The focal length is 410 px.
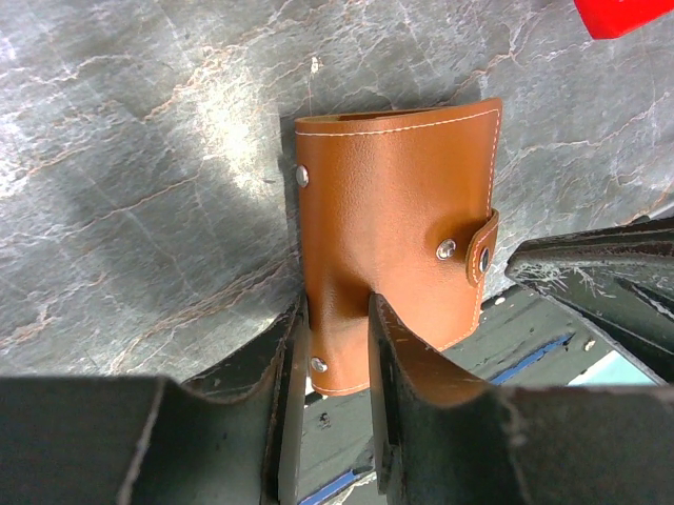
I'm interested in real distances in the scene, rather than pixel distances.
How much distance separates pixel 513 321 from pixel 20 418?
0.237 meters

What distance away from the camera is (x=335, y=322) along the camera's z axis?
144 millimetres

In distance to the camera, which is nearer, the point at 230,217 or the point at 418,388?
the point at 418,388

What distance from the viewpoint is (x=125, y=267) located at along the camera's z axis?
0.380ft

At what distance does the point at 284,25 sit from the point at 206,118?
0.033 m

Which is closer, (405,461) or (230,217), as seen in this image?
(405,461)

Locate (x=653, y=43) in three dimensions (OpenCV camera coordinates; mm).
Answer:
(153, -104, 201)

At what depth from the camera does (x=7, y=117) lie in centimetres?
9.0

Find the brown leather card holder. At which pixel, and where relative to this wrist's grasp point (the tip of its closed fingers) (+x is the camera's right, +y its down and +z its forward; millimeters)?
(390,221), offset (17, -30, -15)

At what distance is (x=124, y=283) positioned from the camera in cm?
11.7

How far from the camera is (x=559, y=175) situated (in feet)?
0.669

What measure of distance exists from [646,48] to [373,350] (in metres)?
0.205

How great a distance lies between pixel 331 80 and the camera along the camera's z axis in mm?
125

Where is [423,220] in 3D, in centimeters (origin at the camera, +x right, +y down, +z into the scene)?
(2.8, -1.1, 14.2)

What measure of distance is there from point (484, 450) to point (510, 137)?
163mm

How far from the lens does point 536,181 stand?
196 millimetres

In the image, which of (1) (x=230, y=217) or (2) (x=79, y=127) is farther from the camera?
(1) (x=230, y=217)

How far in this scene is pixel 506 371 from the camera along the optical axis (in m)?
0.250
